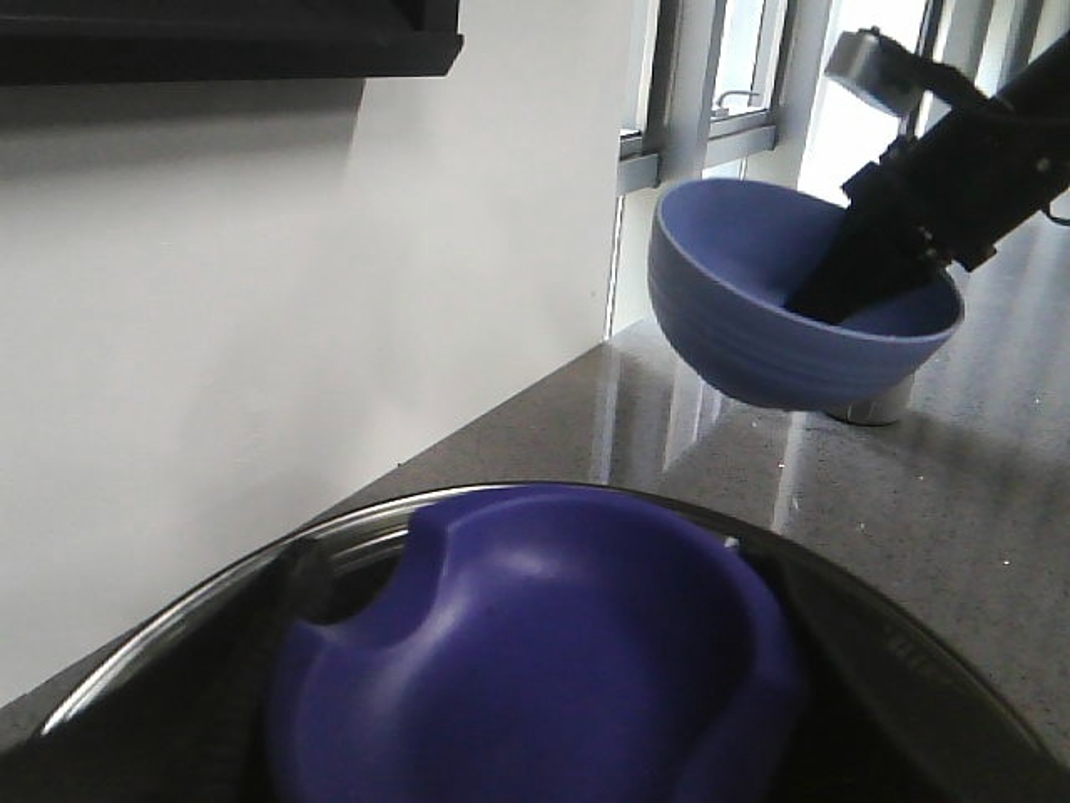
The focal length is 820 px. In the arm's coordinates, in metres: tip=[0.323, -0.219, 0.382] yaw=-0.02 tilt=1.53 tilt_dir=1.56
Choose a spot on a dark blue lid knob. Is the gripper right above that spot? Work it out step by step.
Dark blue lid knob: at (535, 653)
Going straight down, the gripper lands at: (533, 602)
Offset right in the image ≈ -0.001 m
Offset up in the image ≈ -0.020 m
Image right, in the arm's axes = (cos(yaw), sin(yaw)) = (cos(-0.02), sin(-0.02)) = (1.000, -0.020)
Image up, in the arm's axes = (-sin(yaw), cos(yaw)) = (0.020, 1.000)
Move = offset right × image right + offset up × image up = -0.001 × (1.000, -0.020) + (-0.020) × (0.020, 1.000) = (-0.001, -0.020) m
Goal = tip + move = (0.323, -0.219) + (-0.001, -0.020) = (0.322, -0.239) m
Length of the move = √((-0.001)² + (-0.020)²) = 0.02002 m
Lined up (within 0.02 m)? 0.02002 ≥ 0.02, so no
